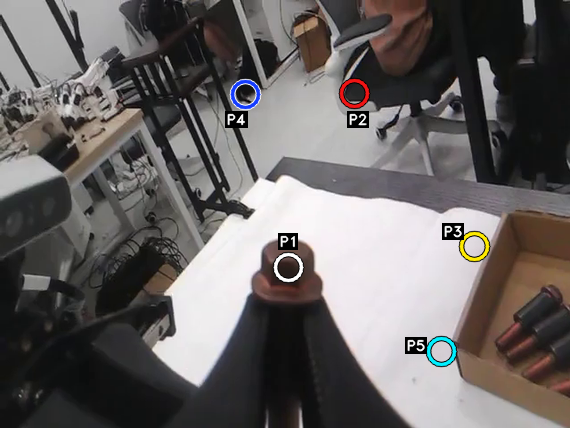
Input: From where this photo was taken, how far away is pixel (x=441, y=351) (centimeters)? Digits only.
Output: 41.7
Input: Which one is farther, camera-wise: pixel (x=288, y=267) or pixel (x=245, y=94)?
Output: pixel (x=245, y=94)
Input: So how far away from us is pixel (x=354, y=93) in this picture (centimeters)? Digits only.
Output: 159.7
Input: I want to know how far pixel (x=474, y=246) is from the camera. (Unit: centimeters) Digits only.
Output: 49.7
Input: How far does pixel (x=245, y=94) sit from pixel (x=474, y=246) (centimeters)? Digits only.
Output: 323.1
